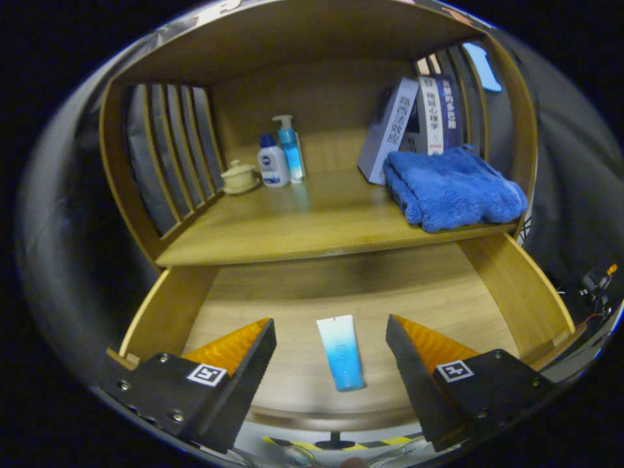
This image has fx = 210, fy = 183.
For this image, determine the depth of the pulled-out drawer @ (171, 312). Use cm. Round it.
24
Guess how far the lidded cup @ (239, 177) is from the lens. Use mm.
434
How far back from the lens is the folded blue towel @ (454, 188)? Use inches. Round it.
7
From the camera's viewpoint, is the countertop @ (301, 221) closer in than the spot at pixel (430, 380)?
no
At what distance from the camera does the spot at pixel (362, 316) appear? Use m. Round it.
0.27
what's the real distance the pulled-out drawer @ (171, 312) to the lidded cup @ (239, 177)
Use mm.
334
